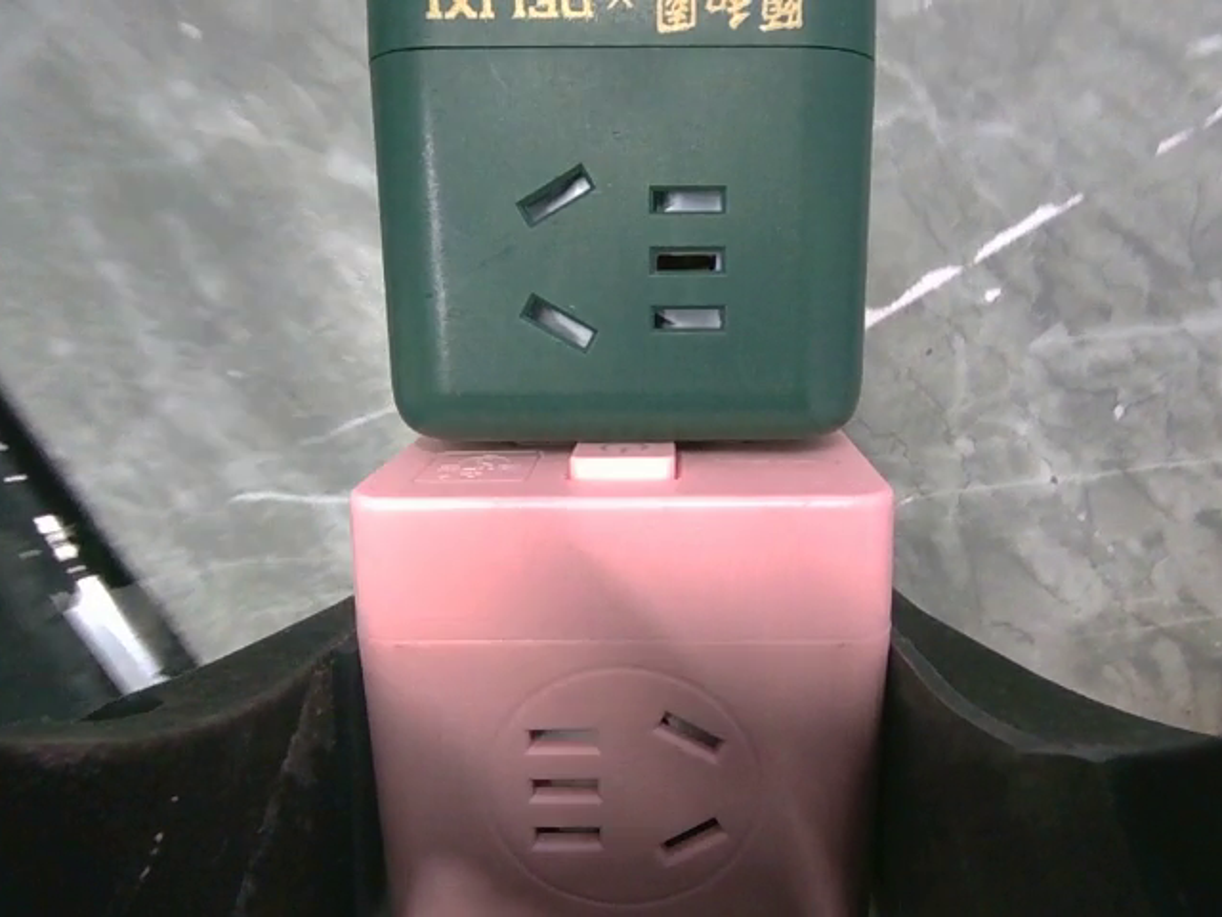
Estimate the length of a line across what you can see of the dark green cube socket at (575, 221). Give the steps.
Actual size ≈ 5.4 cm
Opposite edges: (380, 221), (867, 221)
Size in pixels = 867 - 380 = 487 px
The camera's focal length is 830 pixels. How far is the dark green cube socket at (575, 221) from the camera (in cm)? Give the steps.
Depth = focal length × actual size / size in pixels = 830 × 5.4 / 487 = 9.2 cm
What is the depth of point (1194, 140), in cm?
16.2
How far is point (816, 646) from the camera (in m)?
0.090
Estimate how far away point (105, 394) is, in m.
0.182
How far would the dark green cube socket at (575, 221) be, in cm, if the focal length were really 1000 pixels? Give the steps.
Depth = focal length × actual size / size in pixels = 1000 × 5.4 / 487 = 11.1 cm
